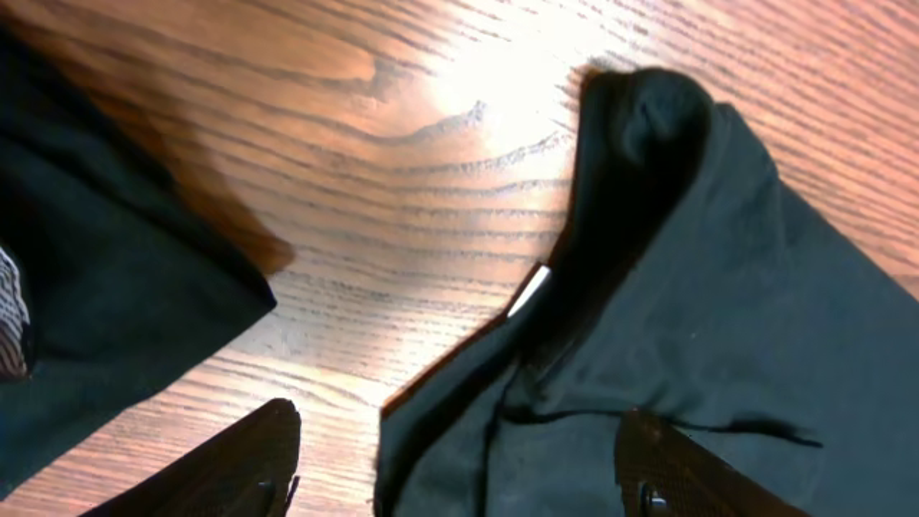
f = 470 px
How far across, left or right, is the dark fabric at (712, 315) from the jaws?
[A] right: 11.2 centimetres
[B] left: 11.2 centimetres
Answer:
[A] right: 11.2 centimetres
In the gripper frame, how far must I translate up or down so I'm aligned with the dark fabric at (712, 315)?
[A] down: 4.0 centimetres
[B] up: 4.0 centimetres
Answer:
[A] down: 4.0 centimetres
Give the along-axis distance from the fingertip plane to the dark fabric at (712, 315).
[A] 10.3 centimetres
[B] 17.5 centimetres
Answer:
[A] 10.3 centimetres
